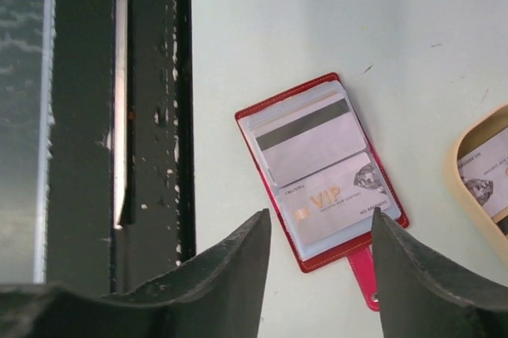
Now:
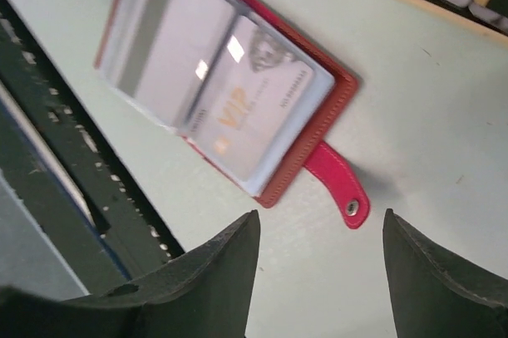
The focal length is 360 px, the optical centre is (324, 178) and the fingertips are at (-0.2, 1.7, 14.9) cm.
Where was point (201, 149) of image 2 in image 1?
[281, 209]
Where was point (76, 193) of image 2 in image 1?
[120, 180]
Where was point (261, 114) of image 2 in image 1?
[343, 210]
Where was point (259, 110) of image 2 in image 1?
[344, 207]
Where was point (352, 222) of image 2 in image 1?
[375, 306]
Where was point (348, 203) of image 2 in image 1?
[373, 292]
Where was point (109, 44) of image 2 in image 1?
[266, 111]
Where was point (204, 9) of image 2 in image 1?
[348, 136]
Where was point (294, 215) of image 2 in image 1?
[317, 287]
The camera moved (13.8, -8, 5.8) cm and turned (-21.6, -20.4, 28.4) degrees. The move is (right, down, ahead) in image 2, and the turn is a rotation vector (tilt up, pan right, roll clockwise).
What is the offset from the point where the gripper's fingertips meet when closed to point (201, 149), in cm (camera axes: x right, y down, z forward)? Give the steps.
In image 1: (281, 209)
Lens distortion: small
Corrected for the turn = (281, 209) rotated by (21.6, 20.4, -28.4) degrees = (394, 58)
Disparity in x = 394 - 201 = 193 px
Pixels from centre = 394 - 324 = 70 px
Depth = (focal length * move right - pixels from centre * move ahead) / disparity = (360 * 13.8 - 70 * 5.8) / 193 = (4968 - 406) / 193 = 4562 / 193 = 23.6 cm
Right of the camera = (x - centre x) * depth / focal length = (201 - 324) * 23.6 / 360 = -8.1 cm
Down from the camera = (y - centre y) * depth / focal length = (149 - 178) * 23.6 / 360 = -1.9 cm
Offset = (right, down, depth) - fingertips = (-8.1, -1.9, 23.6) - (-0.2, 1.7, 14.9) = (-7.9, -3.6, 8.7) cm
Would the fingertips close on that exact spot? no
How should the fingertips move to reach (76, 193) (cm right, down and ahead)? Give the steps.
In image 1: (120, 180)
Lens distortion: small
Corrected for the turn = (120, 180) rotated by (21.6, 20.4, -28.4) degrees = (251, 112)
Disparity in x = 251 - 76 = 175 px
Pixels from centre = 251 - 324 = -73 px
Depth = (focal length * move right - pixels from centre * move ahead) / disparity = (360 * 13.8 - (-73) * 5.8) / 175 = (4968 - (-423.4)) / 175 = 5391.4 / 175 = 30.8 cm
Right of the camera ~ -21.5 cm
Down from the camera ~ 1.3 cm
Offset = (right, down, depth) - fingertips = (-21.5, 1.3, 30.8) - (-0.2, 1.7, 14.9) = (-21.3, -0.4, 15.9) cm
Would the fingertips close on that exact spot? no
